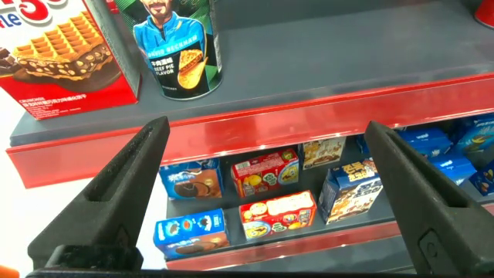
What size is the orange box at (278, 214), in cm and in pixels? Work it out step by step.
True span ≈ 14.4 cm
Edges: (242, 223), (316, 206)
Span in the image = √((316 - 242)² + (223 - 206)²) = 76 px
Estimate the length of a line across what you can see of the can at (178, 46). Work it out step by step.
True span ≈ 6.1 cm
Edges: (140, 51), (218, 42)
Span in the image = √((218 - 140)² + (51 - 42)²) = 79 px
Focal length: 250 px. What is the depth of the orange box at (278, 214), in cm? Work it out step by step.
Distance = focal length × true span / span in the image = 250 × 14.4 / 76 = 47.4 cm
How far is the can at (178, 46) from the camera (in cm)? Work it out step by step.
Distance = focal length × true span / span in the image = 250 × 6.1 / 79 = 19.3 cm
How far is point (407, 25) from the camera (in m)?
0.29
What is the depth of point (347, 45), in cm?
26.9
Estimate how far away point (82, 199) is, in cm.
7.8
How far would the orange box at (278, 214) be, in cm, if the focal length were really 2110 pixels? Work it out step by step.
Distance = focal length × true span / span in the image = 2110 × 14.4 / 76 = 399.8 cm
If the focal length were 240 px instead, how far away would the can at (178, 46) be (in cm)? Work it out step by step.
Distance = focal length × true span / span in the image = 240 × 6.1 / 79 = 18.5 cm
